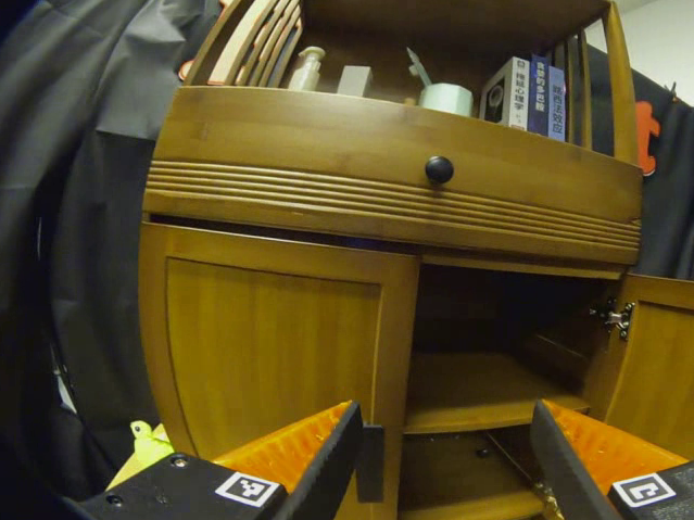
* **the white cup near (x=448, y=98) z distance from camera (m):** 0.42
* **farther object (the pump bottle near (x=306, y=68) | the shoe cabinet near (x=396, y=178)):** pump bottle
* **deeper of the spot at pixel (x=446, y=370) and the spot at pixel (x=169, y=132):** spot at pixel (x=446, y=370)
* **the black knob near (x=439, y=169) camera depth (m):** 0.29
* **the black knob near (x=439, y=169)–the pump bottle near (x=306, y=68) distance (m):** 0.39
